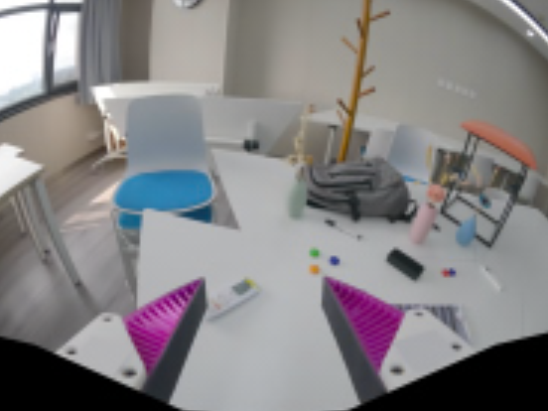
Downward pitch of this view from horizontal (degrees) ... 32
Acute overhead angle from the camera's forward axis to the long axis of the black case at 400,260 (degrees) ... 44
